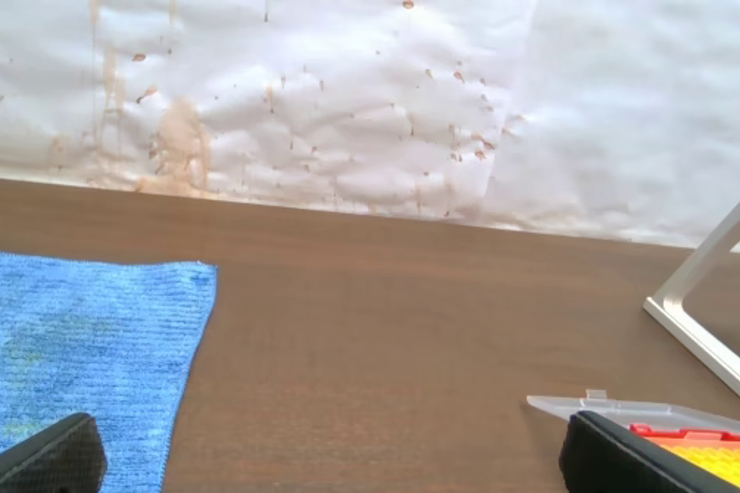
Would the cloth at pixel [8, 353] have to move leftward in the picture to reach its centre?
no

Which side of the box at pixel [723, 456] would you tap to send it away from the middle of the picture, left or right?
left

